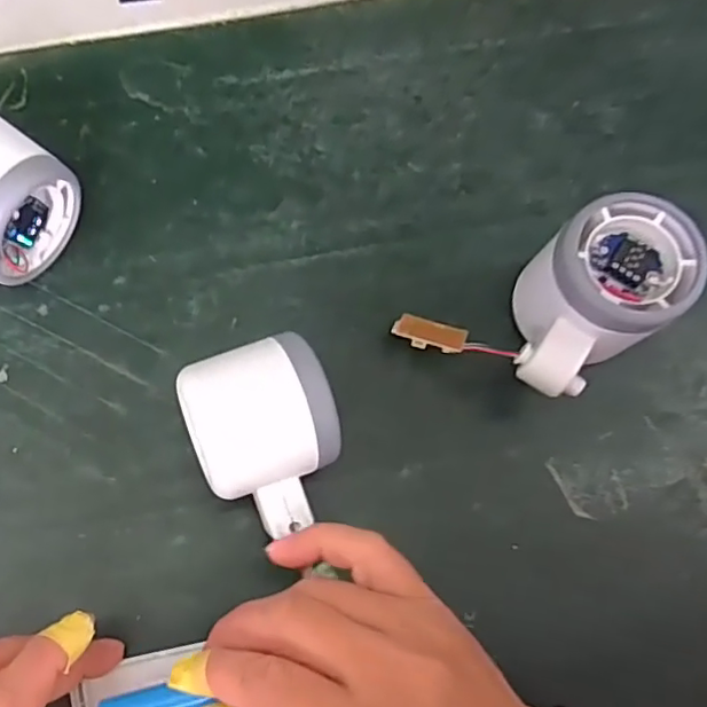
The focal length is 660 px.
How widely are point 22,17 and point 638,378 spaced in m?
0.358

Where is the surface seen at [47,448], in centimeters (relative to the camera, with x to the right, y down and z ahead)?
(-14.1, 4.3, 28.1)

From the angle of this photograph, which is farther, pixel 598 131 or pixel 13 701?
pixel 598 131

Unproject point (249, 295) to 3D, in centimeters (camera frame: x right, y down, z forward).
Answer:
(-5.2, -2.7, 32.8)

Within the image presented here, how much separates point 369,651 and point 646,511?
0.180 m

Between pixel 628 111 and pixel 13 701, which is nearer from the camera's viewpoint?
pixel 13 701

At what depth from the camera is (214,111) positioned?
0.358 meters

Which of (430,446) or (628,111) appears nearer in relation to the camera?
(430,446)

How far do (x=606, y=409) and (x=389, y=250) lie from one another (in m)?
0.127

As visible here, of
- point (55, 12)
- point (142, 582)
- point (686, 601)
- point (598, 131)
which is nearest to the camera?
point (142, 582)

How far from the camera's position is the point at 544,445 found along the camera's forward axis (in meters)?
0.330

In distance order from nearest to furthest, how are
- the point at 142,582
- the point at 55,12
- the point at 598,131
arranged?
the point at 142,582 < the point at 55,12 < the point at 598,131

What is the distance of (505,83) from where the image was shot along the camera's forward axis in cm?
39.9

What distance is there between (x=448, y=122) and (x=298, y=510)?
8.81 inches

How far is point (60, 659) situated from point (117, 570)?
0.066 metres

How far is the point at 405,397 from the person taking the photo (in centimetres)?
32.7

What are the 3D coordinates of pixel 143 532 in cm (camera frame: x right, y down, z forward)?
(-9.4, 8.0, 27.7)

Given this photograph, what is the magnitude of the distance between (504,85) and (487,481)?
21.1 centimetres

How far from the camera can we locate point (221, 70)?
14.45 inches

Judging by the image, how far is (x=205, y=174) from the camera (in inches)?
13.61

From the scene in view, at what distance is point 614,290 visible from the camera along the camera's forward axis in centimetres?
31.3

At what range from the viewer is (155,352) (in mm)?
308

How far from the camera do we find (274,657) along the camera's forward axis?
0.654 ft
